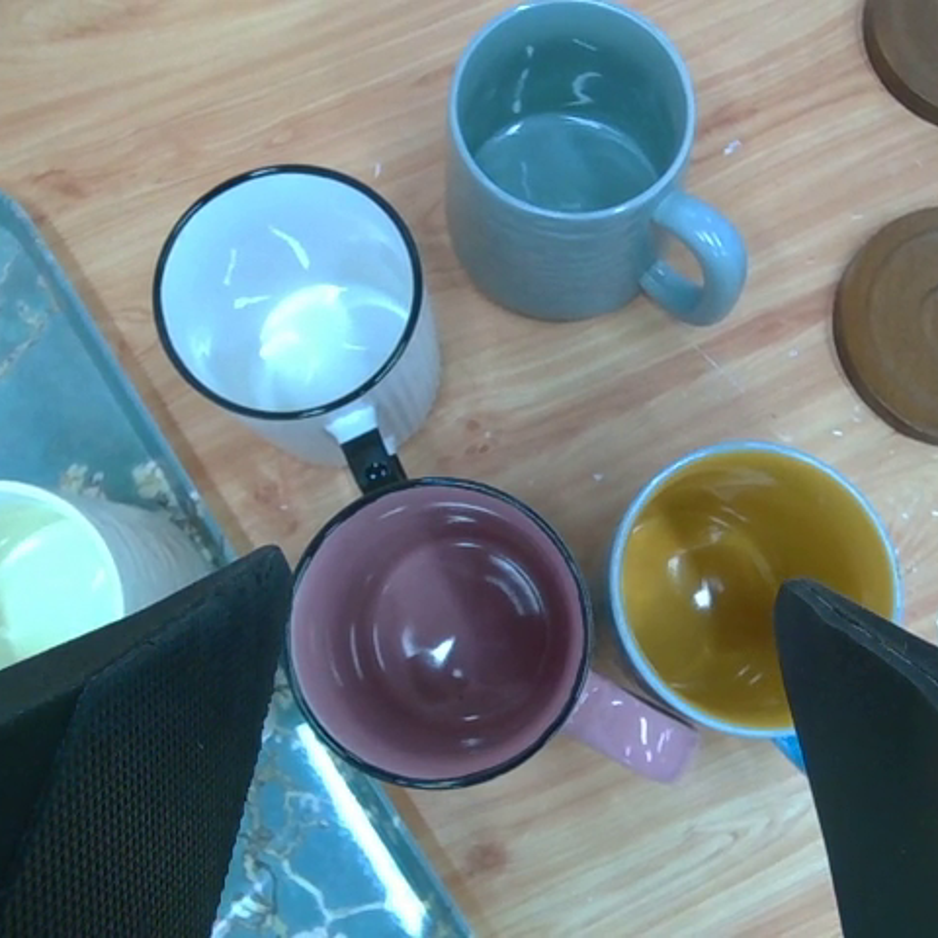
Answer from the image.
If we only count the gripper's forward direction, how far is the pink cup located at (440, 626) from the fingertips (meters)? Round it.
I'd say 0.09 meters.

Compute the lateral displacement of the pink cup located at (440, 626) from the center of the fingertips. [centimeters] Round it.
4 centimeters left, roughly.

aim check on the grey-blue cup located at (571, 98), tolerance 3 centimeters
No

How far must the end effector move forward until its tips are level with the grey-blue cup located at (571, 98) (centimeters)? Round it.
28 centimeters from the fingertips.

